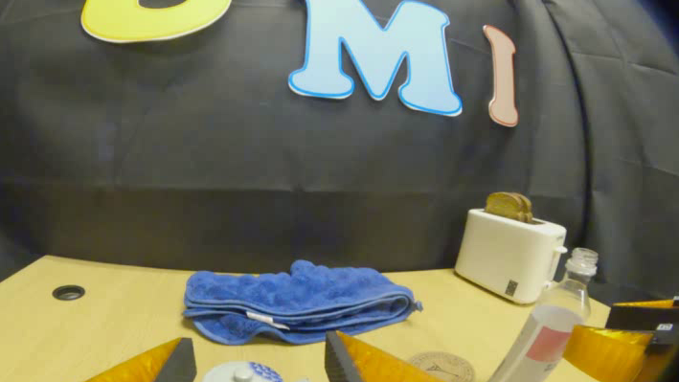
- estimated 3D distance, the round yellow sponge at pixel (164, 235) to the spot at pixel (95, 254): no round yellow sponge visible
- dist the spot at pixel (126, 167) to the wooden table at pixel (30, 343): 0.37m
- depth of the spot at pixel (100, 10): 0.35m
